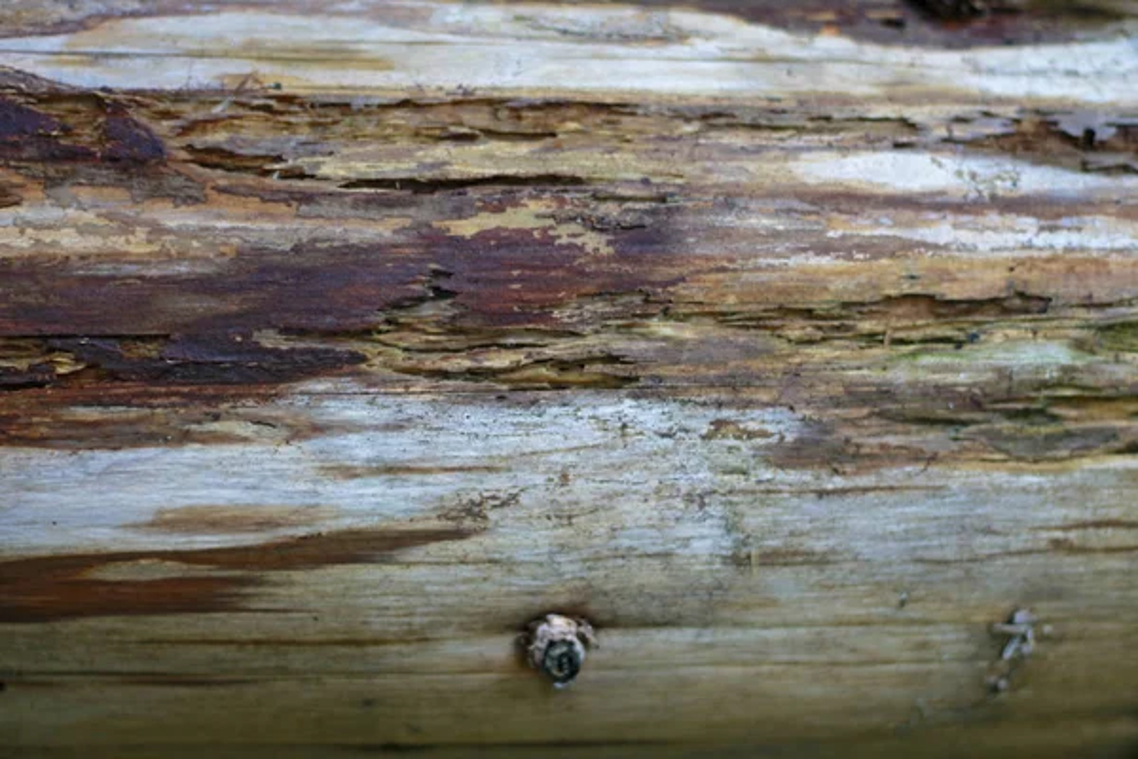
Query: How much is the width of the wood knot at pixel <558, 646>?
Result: 1.5 cm
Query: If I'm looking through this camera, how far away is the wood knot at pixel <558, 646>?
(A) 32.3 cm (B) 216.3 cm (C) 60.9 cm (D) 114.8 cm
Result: A
